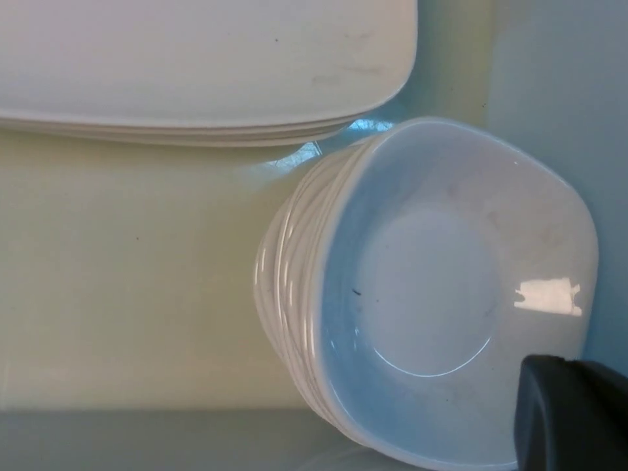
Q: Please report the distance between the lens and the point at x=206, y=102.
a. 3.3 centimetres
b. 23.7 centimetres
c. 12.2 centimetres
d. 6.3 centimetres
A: b
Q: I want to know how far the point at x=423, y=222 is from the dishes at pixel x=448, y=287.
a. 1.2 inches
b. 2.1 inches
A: a
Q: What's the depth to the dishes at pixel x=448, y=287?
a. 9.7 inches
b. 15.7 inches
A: a
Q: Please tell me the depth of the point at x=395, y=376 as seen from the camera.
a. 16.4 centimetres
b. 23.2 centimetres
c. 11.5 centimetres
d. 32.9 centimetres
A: b
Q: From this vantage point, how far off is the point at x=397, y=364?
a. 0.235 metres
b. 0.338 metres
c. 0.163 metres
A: a
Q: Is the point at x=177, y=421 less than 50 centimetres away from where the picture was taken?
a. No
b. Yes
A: b
